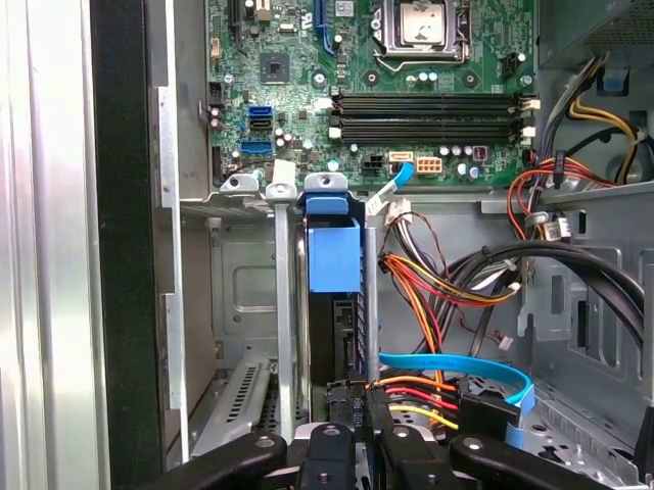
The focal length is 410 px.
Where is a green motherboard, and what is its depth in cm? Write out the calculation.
Pixel: (289, 58)
Endpoints: (209, 93), (529, 93)
Size in the image = 529 - 209 = 320 px
Physical size ~ 24.2 cm
Depth = focal length * physical size / size in the image = 410 * 24.2 / 320 = 31.0 cm
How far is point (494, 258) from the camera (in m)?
0.269
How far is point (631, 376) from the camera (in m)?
0.224
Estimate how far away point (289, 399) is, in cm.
17.0
